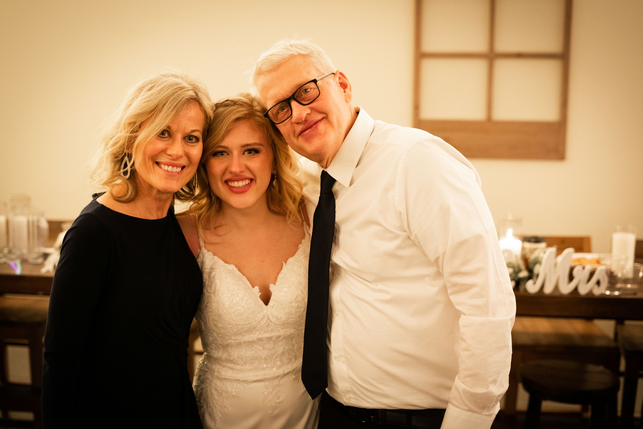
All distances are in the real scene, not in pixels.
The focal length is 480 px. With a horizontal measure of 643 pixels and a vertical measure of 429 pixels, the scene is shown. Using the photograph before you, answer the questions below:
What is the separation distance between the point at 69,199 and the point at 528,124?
3.97 m

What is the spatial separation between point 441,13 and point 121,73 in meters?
2.75

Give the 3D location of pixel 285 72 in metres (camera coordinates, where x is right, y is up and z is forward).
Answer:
(-0.11, 0.43, 1.48)

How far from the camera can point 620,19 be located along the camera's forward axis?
3764 millimetres

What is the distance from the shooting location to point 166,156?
1.50 meters

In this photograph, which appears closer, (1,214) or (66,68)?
(1,214)

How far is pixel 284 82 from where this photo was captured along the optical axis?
4.86 feet

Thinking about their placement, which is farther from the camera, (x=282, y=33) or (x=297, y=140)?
(x=282, y=33)

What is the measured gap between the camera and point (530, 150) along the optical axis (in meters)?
3.88

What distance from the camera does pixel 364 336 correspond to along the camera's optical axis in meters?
1.41

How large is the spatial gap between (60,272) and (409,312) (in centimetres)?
99

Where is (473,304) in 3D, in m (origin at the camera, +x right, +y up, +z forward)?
(0.38, -0.23, 1.22)

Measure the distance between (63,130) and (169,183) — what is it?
337 centimetres

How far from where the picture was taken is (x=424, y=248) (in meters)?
1.29

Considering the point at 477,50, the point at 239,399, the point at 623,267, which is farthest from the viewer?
the point at 477,50

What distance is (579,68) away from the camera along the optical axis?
385cm

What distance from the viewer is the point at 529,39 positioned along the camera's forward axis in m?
3.82

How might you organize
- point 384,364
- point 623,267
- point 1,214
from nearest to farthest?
point 384,364, point 623,267, point 1,214

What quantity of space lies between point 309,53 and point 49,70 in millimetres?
3656

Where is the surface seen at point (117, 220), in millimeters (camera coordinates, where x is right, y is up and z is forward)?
(-615, -18, 1457)

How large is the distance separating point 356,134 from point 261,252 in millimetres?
598

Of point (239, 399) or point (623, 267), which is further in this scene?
point (623, 267)

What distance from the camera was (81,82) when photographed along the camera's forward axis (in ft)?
13.8
